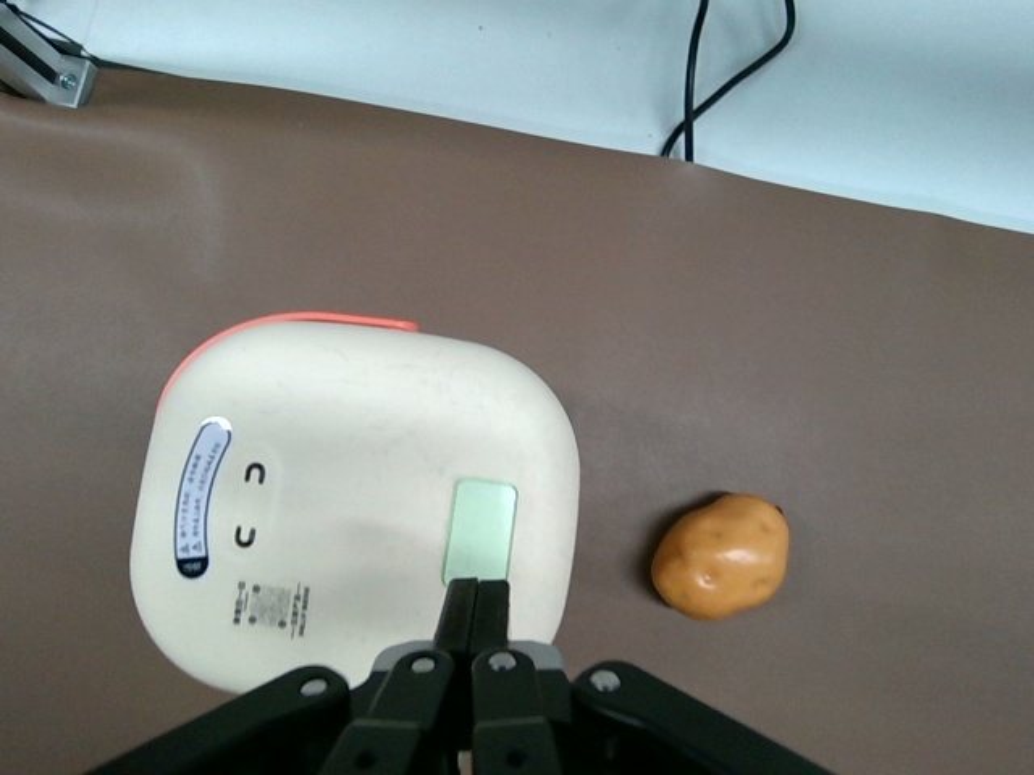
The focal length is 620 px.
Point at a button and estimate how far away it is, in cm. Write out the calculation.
Position in the image: (480, 533)
Endpoints: (447, 530), (511, 538)
Apparent span = √((511 − 447)² + (538 − 530)²) = 64 px
Actual span ≈ 2.6 cm
Distance from the camera = focal length × actual span / apparent span = 620 × 2.6 / 64 = 25.2 cm
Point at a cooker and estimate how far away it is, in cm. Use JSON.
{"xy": [356, 501], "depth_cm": 24.9}
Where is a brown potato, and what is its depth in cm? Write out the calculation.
Position in the image: (719, 556)
Endpoints: (657, 592), (787, 527)
Apparent span = √((787 − 657)² + (592 − 527)²) = 145 px
Actual span ≈ 9.0 cm
Distance from the camera = focal length × actual span / apparent span = 620 × 9.0 / 145 = 38.5 cm
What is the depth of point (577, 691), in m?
0.104
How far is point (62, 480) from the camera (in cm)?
43.6
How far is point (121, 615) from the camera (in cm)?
42.2
